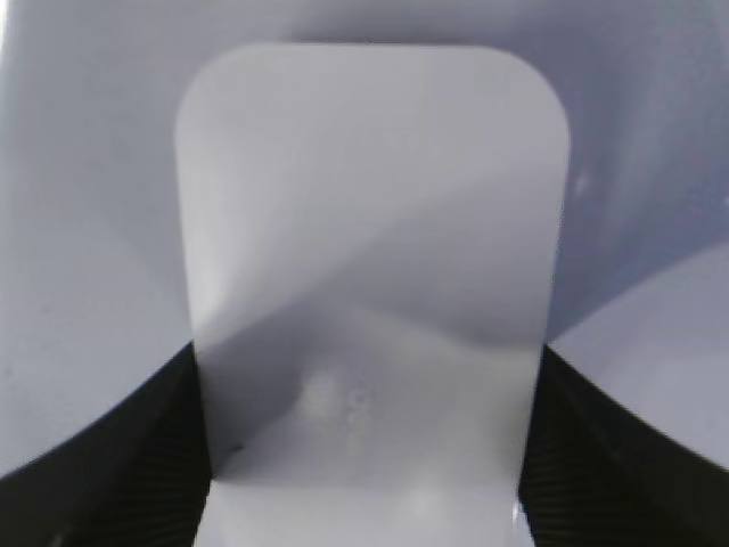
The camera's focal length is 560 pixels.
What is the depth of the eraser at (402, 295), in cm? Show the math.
True size ≈ 6.3 cm
Endpoints: (188, 295), (550, 295)
Size in pixels = 550 - 188 = 362 px
Depth = focal length × true size / size in pixels = 560 × 6.3 / 362 = 9.7 cm
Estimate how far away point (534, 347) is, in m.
0.100
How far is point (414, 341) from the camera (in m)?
0.100
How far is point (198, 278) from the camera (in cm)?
9.6
